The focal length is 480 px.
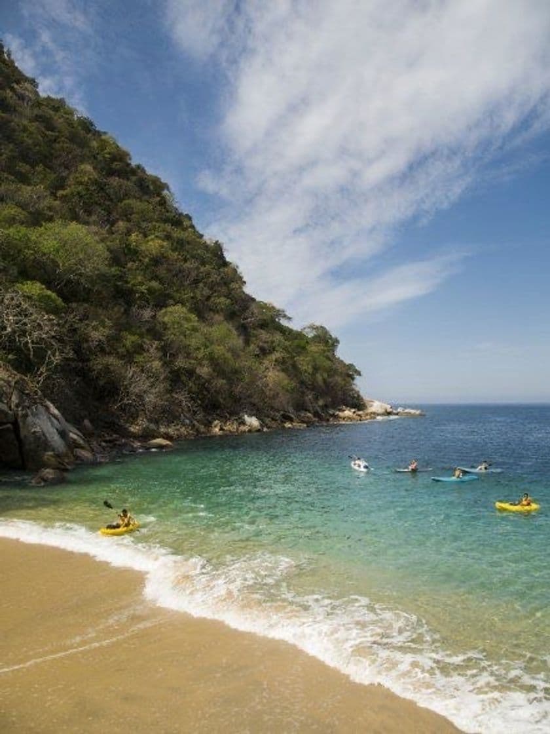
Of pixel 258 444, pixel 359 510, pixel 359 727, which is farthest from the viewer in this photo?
pixel 258 444

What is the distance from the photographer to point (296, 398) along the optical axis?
7319cm

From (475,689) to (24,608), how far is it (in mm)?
8778

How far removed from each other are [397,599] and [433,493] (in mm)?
13733

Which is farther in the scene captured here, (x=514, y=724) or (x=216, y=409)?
(x=216, y=409)

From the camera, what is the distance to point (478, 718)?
685 centimetres

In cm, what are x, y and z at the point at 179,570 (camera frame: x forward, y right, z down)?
(1252, -251, 532)

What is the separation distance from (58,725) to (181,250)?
212ft

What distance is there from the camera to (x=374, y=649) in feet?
28.5

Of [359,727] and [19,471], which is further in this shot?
[19,471]

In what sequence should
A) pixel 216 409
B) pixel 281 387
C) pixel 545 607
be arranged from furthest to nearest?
pixel 281 387 > pixel 216 409 > pixel 545 607

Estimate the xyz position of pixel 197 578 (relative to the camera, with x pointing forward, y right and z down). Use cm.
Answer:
(1198, -194, 528)

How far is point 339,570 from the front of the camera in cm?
1284

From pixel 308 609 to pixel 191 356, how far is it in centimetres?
4158

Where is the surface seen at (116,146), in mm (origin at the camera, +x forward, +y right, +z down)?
(70500, -23281, -32439)

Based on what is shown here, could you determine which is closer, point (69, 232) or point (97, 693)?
point (97, 693)

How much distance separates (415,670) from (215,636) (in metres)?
3.64

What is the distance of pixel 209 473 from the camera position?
2794 centimetres

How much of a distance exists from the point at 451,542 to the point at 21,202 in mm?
45710

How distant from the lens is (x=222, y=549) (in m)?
14.4

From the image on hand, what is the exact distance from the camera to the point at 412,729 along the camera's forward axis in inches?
257

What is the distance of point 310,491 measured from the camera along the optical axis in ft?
78.3

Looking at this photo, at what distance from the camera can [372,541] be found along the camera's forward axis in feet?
50.7
